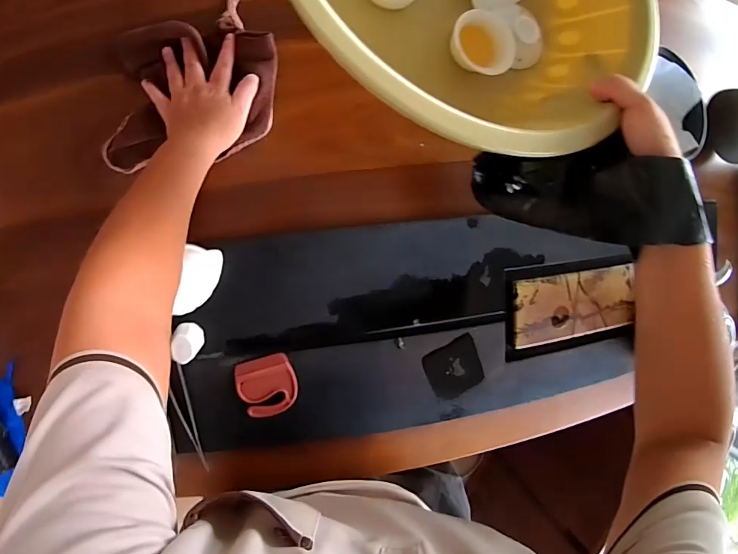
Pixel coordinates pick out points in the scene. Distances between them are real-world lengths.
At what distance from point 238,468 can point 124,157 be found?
409 millimetres

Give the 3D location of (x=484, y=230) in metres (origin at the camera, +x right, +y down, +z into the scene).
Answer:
(0.143, -0.056, 0.553)

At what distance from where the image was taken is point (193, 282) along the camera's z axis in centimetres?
45.3

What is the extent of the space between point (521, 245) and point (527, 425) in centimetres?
29.4

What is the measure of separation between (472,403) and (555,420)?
0.673 feet

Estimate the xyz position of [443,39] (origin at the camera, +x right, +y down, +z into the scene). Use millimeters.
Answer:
(79, -221, 393)

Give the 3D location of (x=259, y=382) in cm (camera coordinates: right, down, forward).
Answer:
(-12.4, 12.2, 51.1)

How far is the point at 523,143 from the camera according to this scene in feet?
0.988

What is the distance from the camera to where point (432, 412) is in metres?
0.576

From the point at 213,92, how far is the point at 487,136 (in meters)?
0.310

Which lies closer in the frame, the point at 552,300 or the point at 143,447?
the point at 143,447

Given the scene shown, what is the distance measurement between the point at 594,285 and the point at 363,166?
1.183ft

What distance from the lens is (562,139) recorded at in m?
0.308

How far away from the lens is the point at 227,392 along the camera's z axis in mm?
507

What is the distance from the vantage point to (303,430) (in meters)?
0.556

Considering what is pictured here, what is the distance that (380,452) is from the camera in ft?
2.007

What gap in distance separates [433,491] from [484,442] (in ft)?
0.364

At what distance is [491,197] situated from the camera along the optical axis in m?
0.439

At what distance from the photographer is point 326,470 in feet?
1.901
